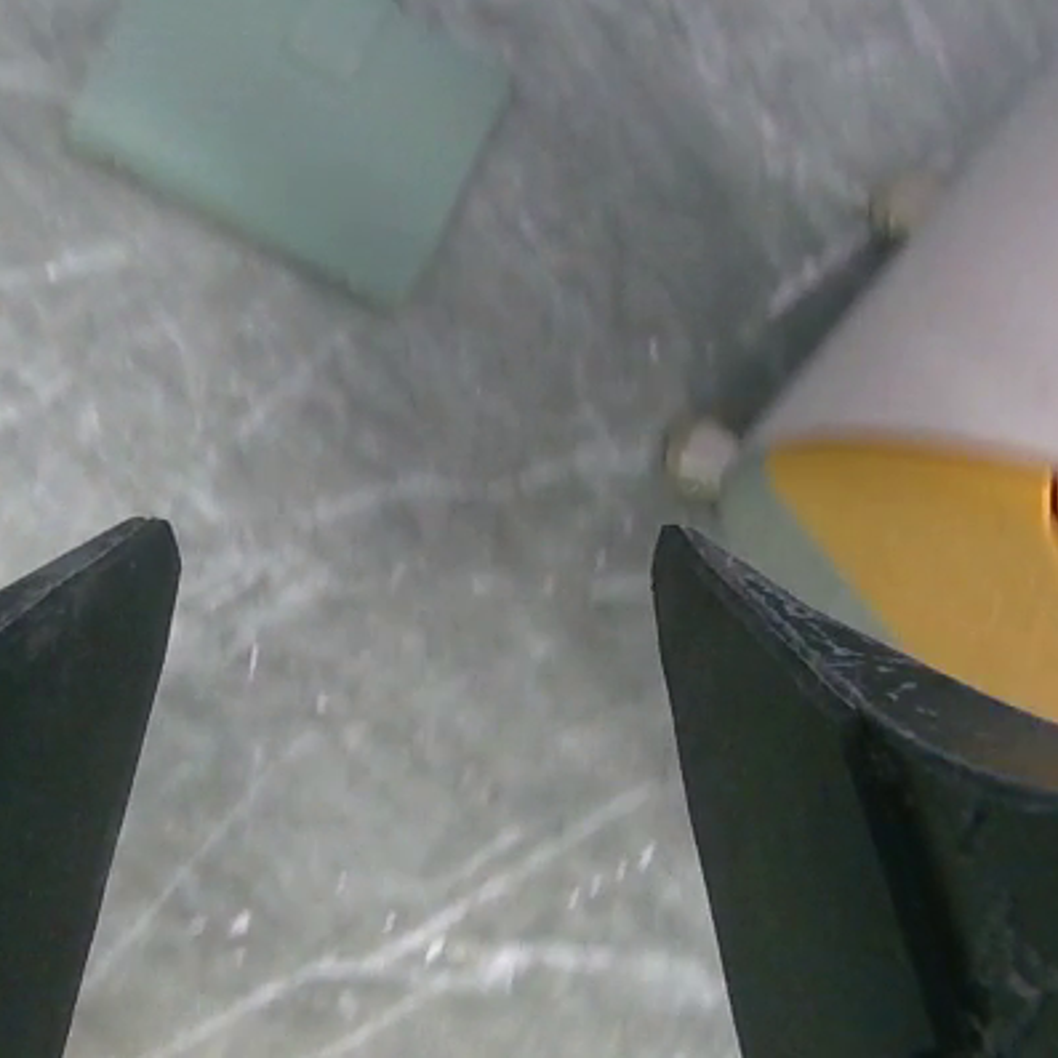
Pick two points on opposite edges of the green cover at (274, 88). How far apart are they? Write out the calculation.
True span ≈ 11.1 cm
Edge pixels: (122, 11), (462, 184)
Apparent span = √((462 − 122)² + (184 − 11)²) = 381 px
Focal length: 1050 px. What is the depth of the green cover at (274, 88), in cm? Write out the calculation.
Distance = focal length × true span ÷ apparent span = 1050 × 11.1 ÷ 381 = 30.6 cm
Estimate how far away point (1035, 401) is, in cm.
20.4
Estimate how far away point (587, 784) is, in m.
0.361
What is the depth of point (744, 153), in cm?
37.0
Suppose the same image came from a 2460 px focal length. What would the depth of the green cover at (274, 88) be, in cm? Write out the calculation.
Distance = focal length × true span ÷ apparent span = 2460 × 11.1 ÷ 381 = 71.7 cm
